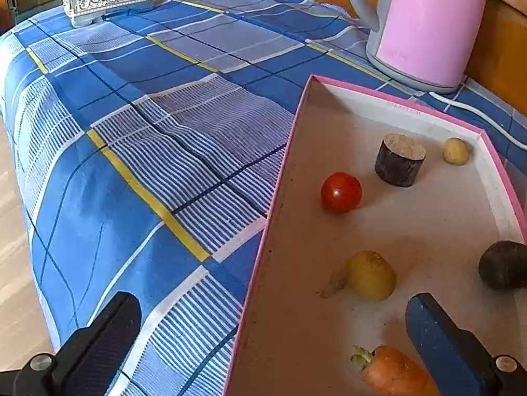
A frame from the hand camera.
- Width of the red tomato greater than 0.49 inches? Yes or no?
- yes
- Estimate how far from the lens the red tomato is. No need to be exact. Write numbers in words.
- seven inches
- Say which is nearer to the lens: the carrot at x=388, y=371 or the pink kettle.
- the carrot
